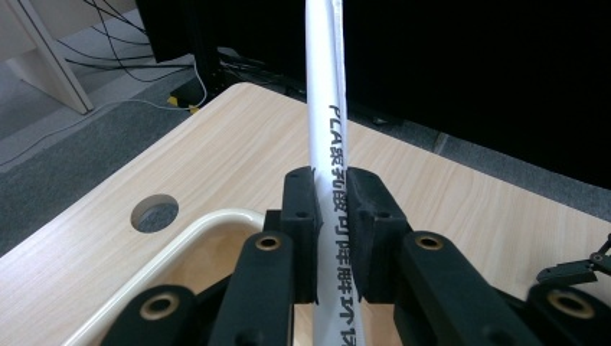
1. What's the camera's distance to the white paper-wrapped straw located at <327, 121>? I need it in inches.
The camera is 4.3 inches from the white paper-wrapped straw located at <327, 121>.
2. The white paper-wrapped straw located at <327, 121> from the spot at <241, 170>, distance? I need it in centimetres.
Best guess: 28.1 centimetres.
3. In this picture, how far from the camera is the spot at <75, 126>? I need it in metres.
The depth is 1.400 metres.
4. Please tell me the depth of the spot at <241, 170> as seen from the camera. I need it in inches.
The spot at <241, 170> sits about 14.9 inches away.
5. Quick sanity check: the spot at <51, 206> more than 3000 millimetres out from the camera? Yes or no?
no
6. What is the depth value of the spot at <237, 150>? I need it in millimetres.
Looks like 399 millimetres.
